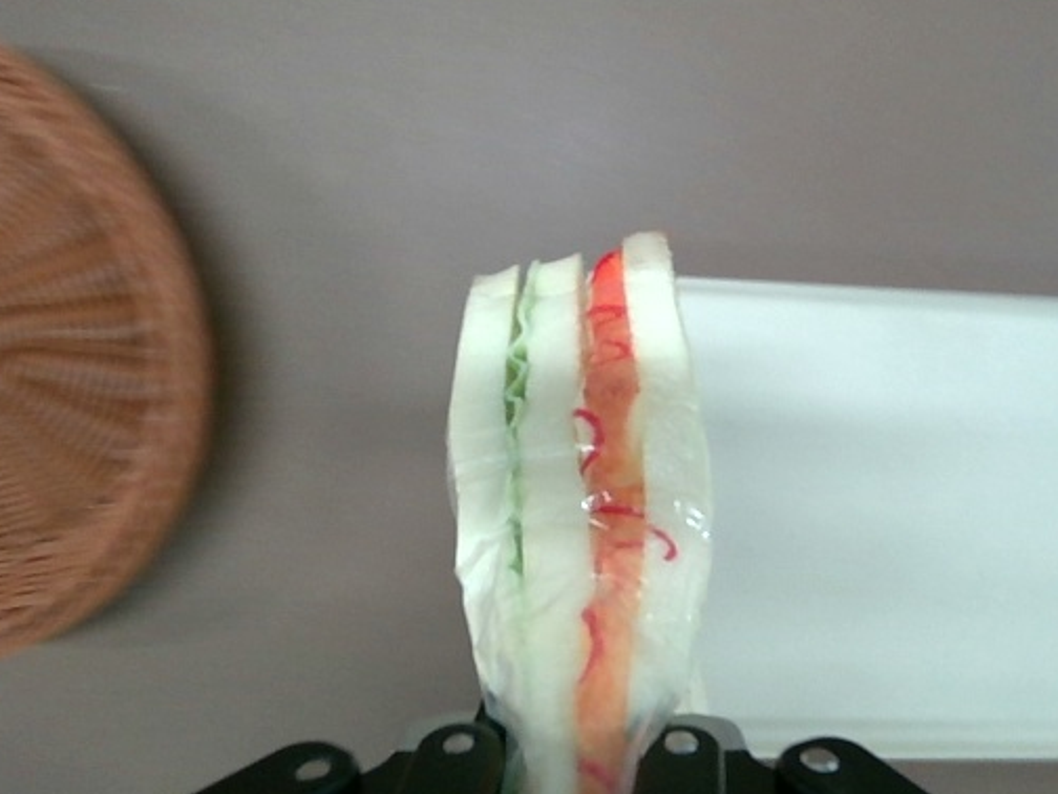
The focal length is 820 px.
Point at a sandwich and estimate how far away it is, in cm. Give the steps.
Pixel: (582, 532)
Opposite edges: (459, 581), (710, 565)
Span in pixels = √((710 − 459)² + (581 − 565)²) = 252 px
Real span ≈ 4.1 cm
Distance = focal length × real span / span in pixels = 820 × 4.1 / 252 = 13.3 cm
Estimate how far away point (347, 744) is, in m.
0.452
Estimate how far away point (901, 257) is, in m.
0.423
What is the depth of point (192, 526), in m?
0.422
